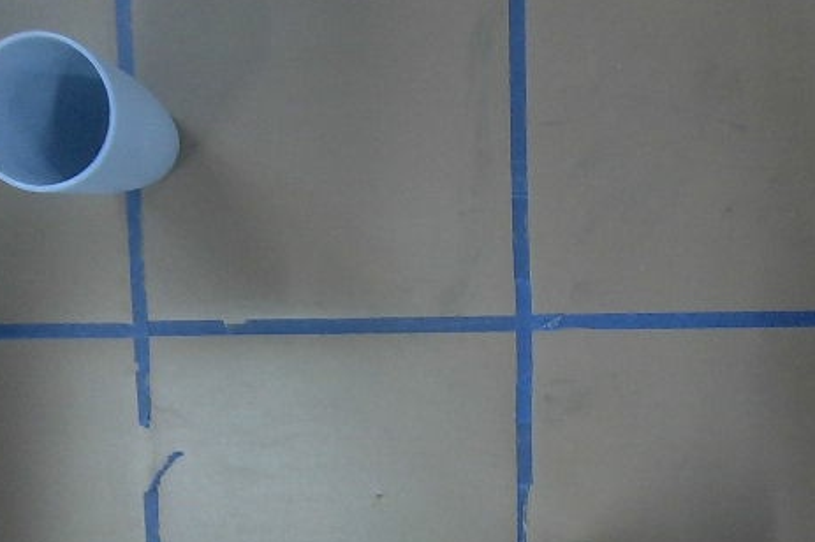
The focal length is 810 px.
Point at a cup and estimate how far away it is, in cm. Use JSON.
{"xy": [57, 120], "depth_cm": 47.3}
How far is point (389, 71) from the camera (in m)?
0.494
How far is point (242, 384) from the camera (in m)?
0.520
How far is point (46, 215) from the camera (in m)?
0.518
